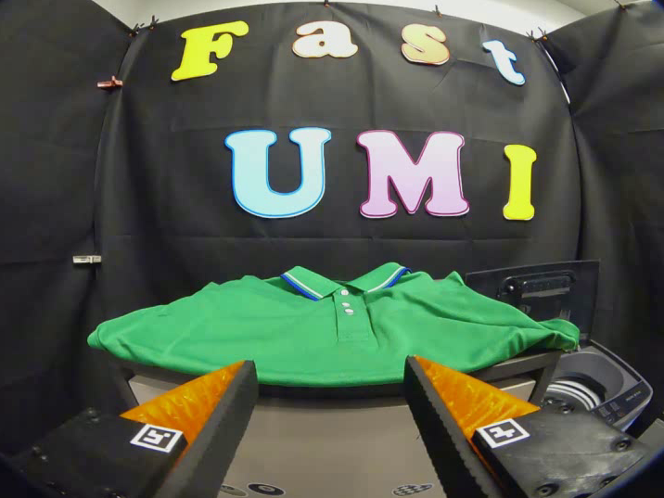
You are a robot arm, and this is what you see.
**Question:** depth from camera for the table @ [529, 366]
No need to be exact. Answer in a sentence.
**Answer:** I'd say 193 mm.

**Question:** I'd like the distance from the camera to the surface at [431, 167]. No need to be exact. Tell me briefly.
**Answer:** 917 mm from the camera.

**Question:** how far away is the surface at [140, 300] from the camera in this shot
No need to be exact. Tell me briefly.
**Answer:** Roughly 871 mm from the viewpoint.

**Question:** Tell me which of the surface at [290, 296] and the surface at [254, 85] sits nearer to the lens. Tell me briefly.
**Answer:** The surface at [290, 296], by the look of it.

**Question:** How far from the camera would you say the surface at [268, 117] is? No need to be exact. Tell me briefly.
**Answer:** 866 mm.

